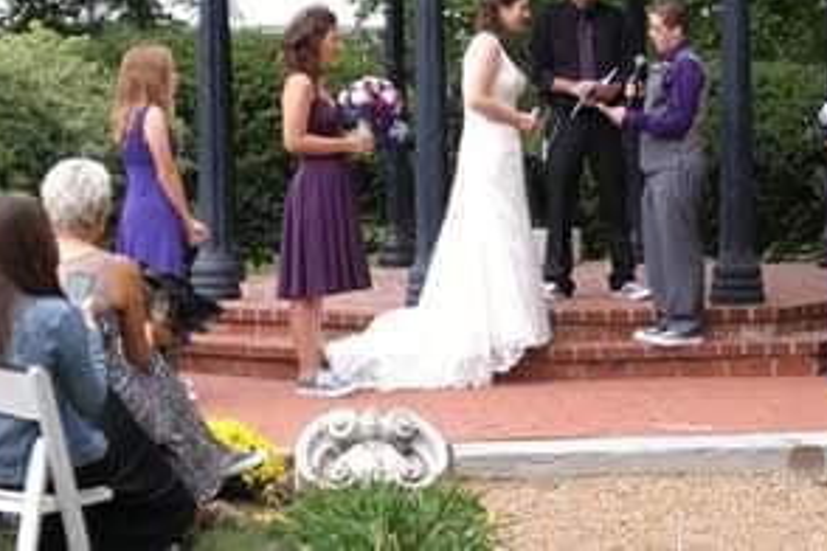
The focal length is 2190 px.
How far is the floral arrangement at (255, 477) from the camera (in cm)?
809.4
